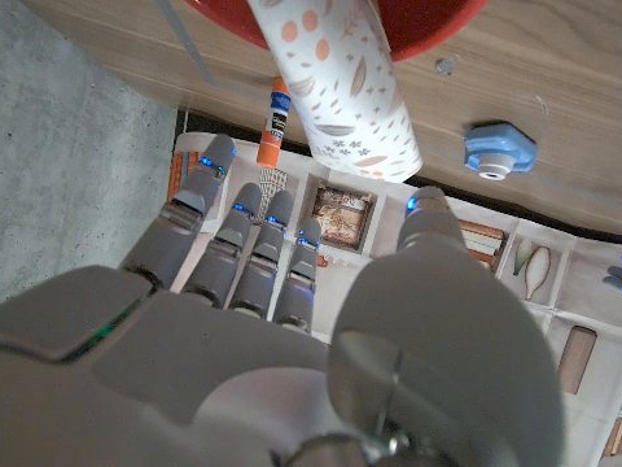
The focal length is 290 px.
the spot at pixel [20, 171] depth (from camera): 40.7 centimeters
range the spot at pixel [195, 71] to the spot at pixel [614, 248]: 99.0 centimeters
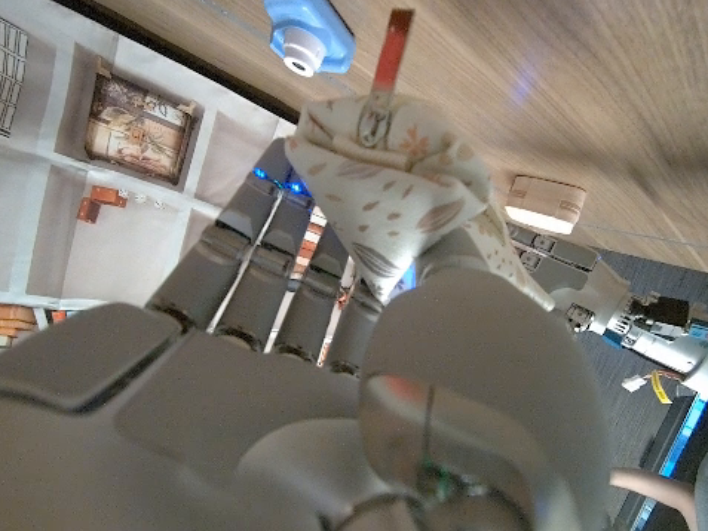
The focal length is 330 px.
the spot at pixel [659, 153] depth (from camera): 31.0 centimeters
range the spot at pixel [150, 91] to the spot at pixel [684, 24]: 59.4 centimeters
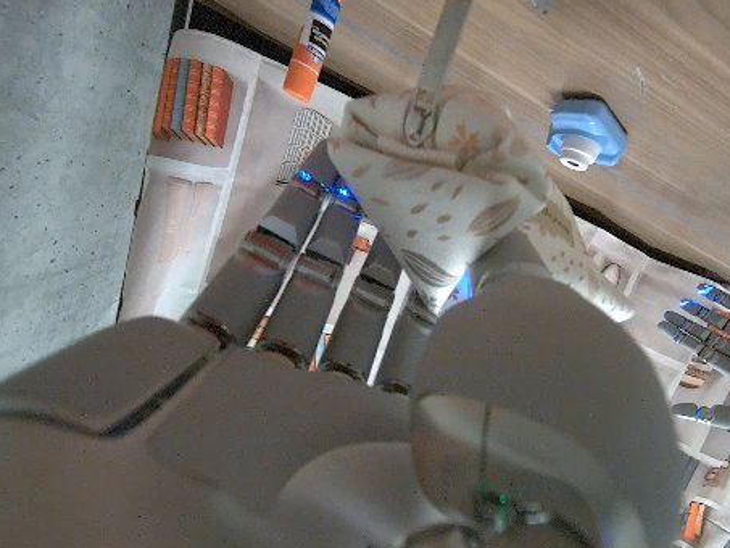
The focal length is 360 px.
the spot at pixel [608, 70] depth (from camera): 26.3 centimeters
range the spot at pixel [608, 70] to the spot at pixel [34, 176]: 76.4 centimeters
